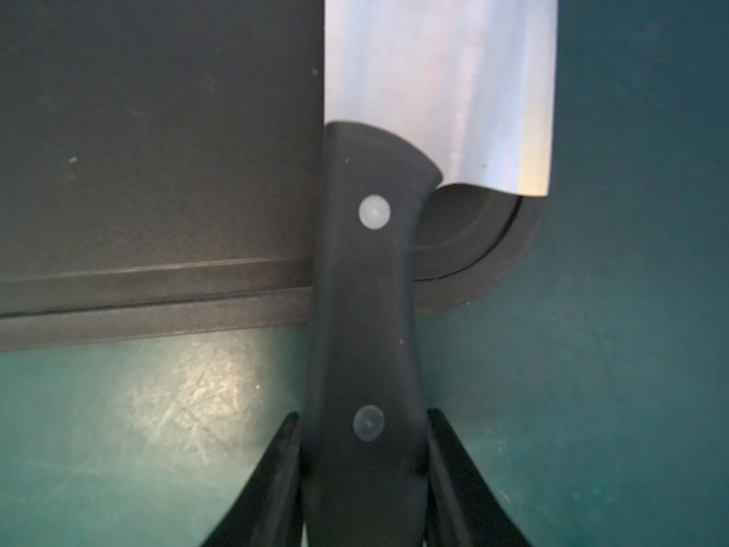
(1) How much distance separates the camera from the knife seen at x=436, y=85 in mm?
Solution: 90 mm
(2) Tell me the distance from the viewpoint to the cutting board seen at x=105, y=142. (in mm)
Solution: 87 mm
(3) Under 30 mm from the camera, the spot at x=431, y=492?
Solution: no
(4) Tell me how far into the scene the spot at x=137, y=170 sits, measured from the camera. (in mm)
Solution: 89 mm
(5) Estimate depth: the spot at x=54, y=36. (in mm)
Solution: 82 mm
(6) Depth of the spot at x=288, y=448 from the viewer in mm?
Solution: 84 mm
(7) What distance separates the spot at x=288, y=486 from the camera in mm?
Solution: 74 mm
